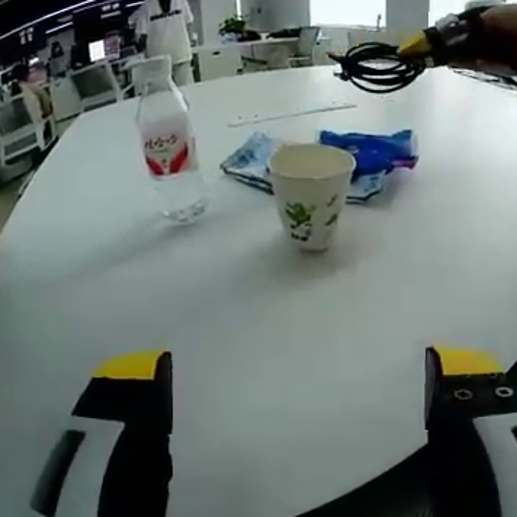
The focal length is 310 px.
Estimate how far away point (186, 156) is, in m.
0.28
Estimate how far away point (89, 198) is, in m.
0.38
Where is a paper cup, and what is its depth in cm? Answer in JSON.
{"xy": [296, 161], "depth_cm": 27.9}
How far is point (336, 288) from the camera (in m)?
0.24
